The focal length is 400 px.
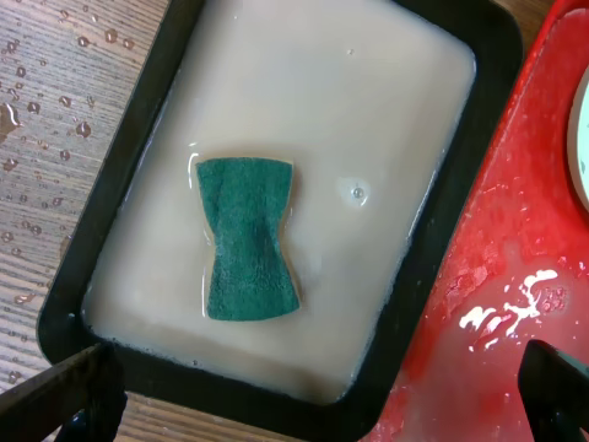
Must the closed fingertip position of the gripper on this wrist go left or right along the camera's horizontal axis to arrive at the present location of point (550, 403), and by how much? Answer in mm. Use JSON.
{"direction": "right", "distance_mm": 48}

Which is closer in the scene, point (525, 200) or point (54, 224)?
point (54, 224)

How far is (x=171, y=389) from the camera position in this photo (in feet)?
0.75

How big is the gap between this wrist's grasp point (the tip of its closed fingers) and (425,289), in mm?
156

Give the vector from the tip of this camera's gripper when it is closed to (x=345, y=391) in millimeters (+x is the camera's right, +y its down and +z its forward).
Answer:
(28, 78, 165)

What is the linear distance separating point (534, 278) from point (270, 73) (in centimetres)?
23.0

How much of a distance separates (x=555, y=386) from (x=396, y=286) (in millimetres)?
178

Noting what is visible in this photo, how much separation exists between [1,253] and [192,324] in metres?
0.11

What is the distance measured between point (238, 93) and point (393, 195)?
4.50 inches

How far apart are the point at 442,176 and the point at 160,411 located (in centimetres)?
23.1

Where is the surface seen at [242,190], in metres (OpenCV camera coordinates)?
(-0.030, -0.017, 0.234)

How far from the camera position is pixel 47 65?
0.741 feet

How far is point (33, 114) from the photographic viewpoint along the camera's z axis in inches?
8.91

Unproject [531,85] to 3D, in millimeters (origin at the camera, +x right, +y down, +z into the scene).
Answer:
(164, -94, 263)

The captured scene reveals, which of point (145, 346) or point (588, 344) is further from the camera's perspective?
point (588, 344)

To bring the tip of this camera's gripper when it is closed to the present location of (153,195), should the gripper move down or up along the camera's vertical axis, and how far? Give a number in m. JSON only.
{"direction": "up", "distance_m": 0.049}

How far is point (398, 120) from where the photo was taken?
25.1 cm

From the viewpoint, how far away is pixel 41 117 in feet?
0.74

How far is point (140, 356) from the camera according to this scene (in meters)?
0.24

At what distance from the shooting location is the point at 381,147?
0.25 meters

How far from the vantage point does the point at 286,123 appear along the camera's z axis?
24.3 centimetres

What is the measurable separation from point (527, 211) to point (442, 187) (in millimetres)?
74

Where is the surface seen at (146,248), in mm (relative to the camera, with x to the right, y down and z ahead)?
(-85, 16, 237)

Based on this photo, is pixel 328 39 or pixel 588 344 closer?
pixel 328 39

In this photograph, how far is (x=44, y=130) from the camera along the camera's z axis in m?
0.23
